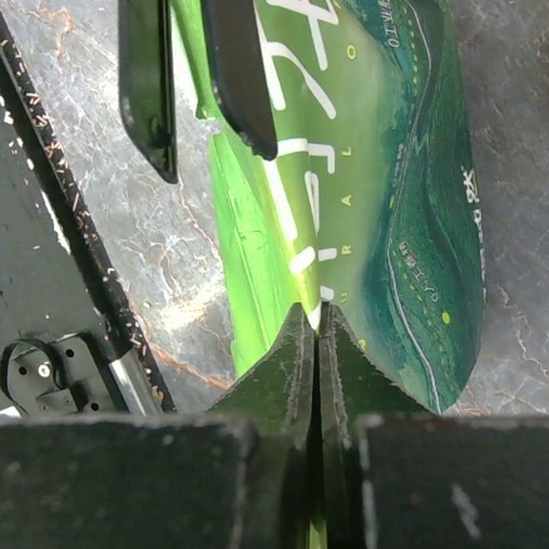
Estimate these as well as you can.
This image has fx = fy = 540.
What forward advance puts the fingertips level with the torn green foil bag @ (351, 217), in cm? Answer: 2.3
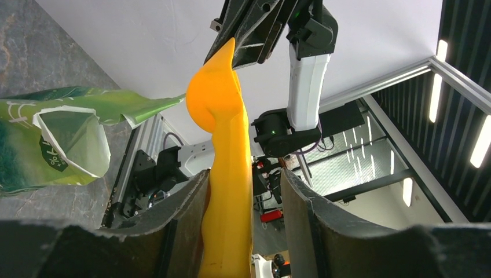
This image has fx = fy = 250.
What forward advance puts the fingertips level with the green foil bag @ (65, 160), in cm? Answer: 6.1
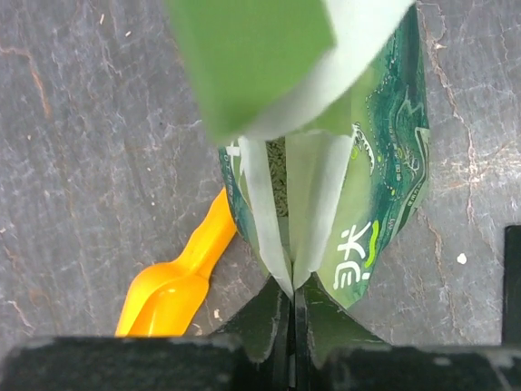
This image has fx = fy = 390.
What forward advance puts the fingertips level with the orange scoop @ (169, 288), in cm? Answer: 6.8
